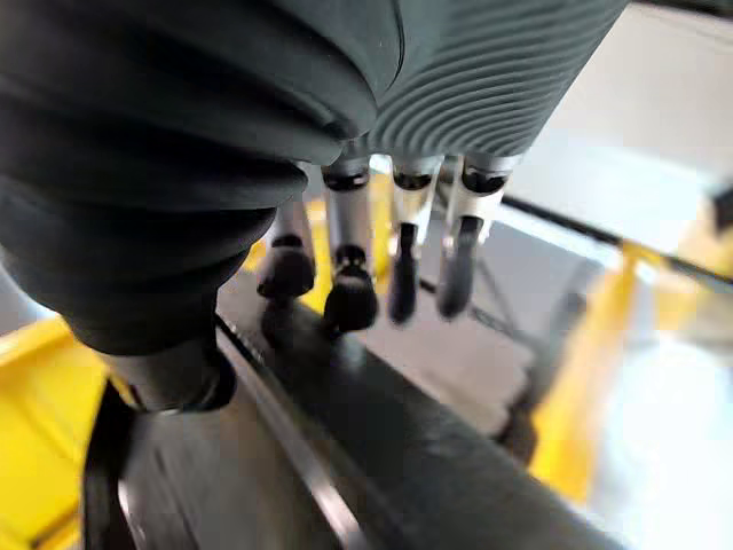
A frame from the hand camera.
Q1. Work out how far pixel (298, 348) is from pixel (355, 202).
A) 6 cm
B) 4 cm
A1. A)

Q2. How do pixel (129, 182) and pixel (280, 418) compare, which is closer to the camera?
A) pixel (280, 418)
B) pixel (129, 182)
A2. B)

Q3. Depth estimate for pixel (355, 202), please.
A) 32 cm
B) 13 cm
C) 21 cm
D) 8 cm
A3. B)

Q4. Does pixel (352, 249) sit beyond the 30 cm mark from the camera?
A) Yes
B) No
A4. B)

Q5. How far away from the viewer does pixel (318, 413) sit?
A) 4 cm
B) 8 cm
A5. B)

Q6. Tell me if pixel (298, 348) is nearer to the camera than 20 cm.
A) Yes
B) No
A6. A)

Q7. 4 cm — is pixel (501, 501) closer than that to the camera?
A) Yes
B) No
A7. B)

Q8. Roughly how far is pixel (280, 418) from pixel (318, 413) in the actual scene in centimetres?
A8. 1 cm.

